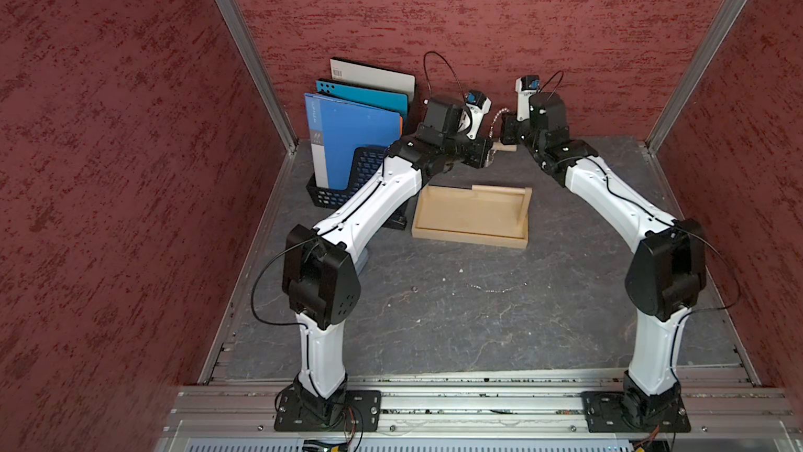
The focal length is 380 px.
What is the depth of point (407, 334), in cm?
85.5
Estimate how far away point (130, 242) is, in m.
0.652
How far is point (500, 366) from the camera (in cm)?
81.1
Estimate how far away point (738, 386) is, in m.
0.826
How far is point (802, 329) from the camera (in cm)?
74.1
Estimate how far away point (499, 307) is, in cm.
89.4
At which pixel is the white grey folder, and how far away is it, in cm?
(342, 71), 101.1 cm
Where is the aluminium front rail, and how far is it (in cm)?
(429, 419), 74.7 cm
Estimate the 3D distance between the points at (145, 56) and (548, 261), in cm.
94.9
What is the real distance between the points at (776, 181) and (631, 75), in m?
0.443
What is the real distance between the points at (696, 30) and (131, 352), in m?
1.403
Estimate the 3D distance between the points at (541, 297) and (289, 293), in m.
0.597
